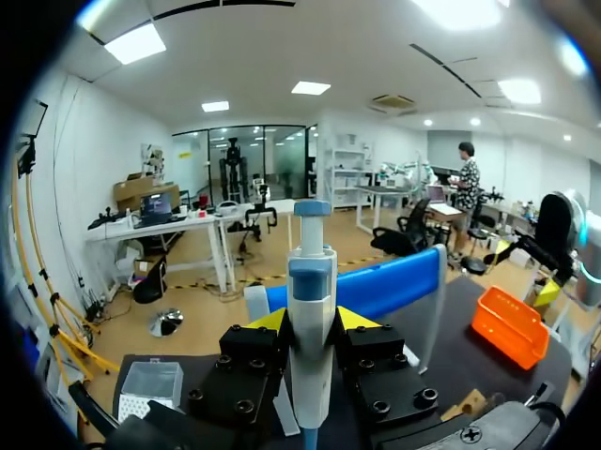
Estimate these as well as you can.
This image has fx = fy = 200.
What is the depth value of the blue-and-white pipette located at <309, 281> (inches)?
The depth is 3.5 inches.
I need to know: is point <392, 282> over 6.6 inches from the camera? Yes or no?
Yes.
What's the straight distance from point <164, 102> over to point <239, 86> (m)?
It's about 1.541 metres.
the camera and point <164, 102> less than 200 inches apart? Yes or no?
Yes.
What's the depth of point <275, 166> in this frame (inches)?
216.0 inches from the camera.
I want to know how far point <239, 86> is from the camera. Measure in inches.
Somewhere near 103.8 inches.
